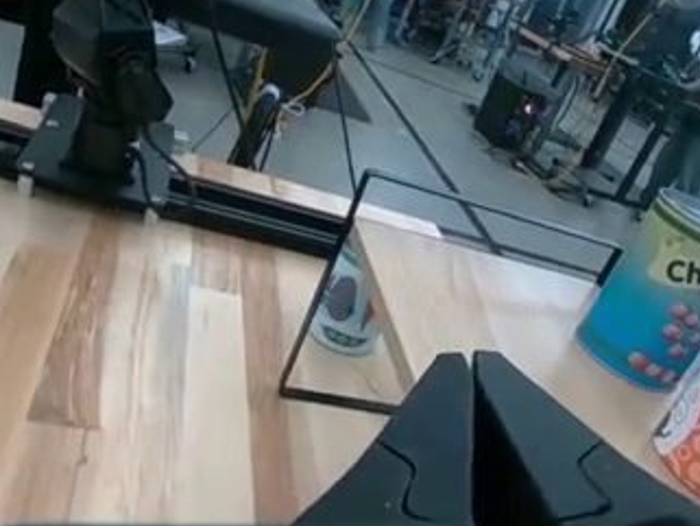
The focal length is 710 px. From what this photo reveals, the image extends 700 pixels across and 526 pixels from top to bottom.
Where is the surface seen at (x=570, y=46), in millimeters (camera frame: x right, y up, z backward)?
(1564, 1525, -4949)

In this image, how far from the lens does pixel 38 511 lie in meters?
0.370

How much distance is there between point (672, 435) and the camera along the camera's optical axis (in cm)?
33.0

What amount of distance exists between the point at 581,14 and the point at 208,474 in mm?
5208

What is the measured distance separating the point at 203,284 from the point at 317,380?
0.138 meters

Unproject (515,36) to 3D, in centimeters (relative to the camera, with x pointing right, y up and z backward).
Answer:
(119.6, 162.4, -504.5)

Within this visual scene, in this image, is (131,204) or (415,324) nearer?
(415,324)

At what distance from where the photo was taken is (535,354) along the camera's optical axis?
0.385 meters

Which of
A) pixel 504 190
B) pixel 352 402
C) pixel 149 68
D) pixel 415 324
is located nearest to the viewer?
pixel 415 324

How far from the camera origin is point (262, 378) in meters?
0.532

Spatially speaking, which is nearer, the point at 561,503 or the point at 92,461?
the point at 561,503

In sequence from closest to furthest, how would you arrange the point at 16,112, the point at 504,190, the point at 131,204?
the point at 131,204
the point at 16,112
the point at 504,190

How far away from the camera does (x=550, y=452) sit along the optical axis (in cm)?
7.2

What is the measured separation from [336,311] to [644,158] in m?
4.611

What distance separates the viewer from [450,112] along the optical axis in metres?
4.947

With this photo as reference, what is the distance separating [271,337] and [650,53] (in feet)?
15.980

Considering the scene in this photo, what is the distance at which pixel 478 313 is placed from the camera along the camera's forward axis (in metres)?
0.405

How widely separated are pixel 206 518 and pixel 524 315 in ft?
0.715

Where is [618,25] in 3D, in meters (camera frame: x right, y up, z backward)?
(1.896, 1.675, -4.906)

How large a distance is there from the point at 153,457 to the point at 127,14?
357mm

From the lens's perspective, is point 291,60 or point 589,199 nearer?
point 291,60

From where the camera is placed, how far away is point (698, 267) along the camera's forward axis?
359 millimetres

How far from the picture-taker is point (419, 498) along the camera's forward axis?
0.205 feet
